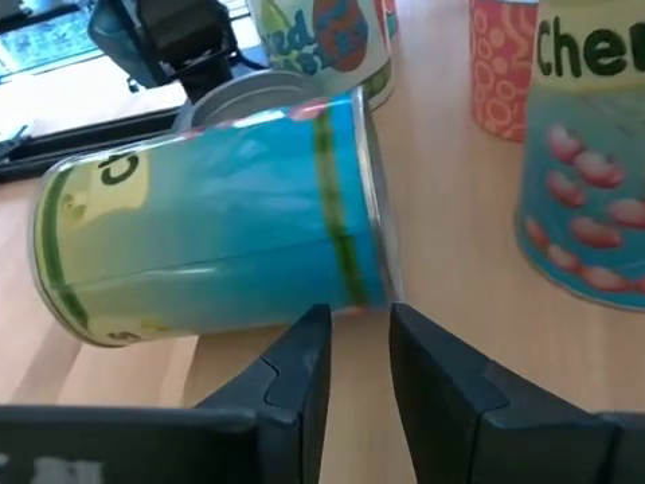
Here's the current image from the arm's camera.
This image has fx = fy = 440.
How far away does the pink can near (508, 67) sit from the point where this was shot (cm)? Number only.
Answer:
16.7
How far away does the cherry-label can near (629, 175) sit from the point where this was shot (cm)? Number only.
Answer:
10.3
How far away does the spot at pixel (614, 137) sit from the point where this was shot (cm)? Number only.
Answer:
9.9
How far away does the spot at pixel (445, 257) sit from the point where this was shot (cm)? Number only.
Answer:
15.9
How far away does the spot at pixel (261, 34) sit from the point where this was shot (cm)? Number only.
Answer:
20.6
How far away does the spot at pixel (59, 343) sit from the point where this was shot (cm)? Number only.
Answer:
40.2
